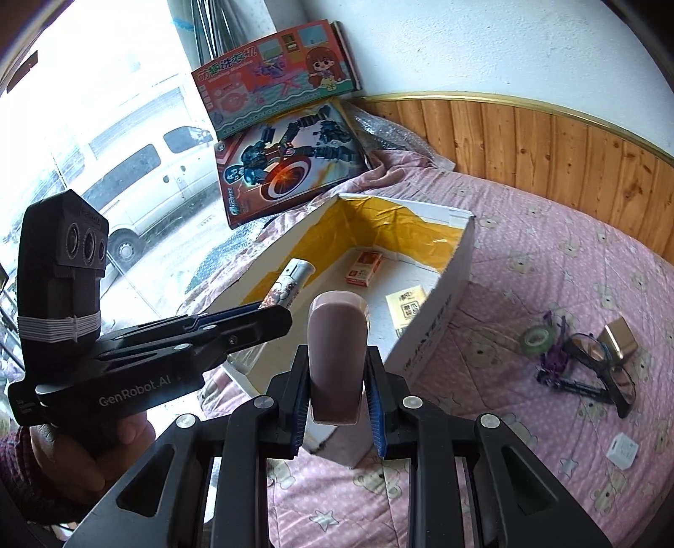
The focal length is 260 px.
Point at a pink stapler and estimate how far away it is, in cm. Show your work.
Pixel: (337, 337)
Opposite edges: (308, 357), (365, 359)
Apparent size = √((365 − 308)² + (359 − 357)²) = 57 px
Actual size ≈ 2.1 cm
Depth = focal length × actual size ÷ apparent size = 260 × 2.1 ÷ 57 = 9.6 cm
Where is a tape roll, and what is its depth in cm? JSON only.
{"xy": [537, 337], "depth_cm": 24.7}
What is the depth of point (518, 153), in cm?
44.0
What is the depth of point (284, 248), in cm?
36.9
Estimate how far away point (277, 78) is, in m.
0.59
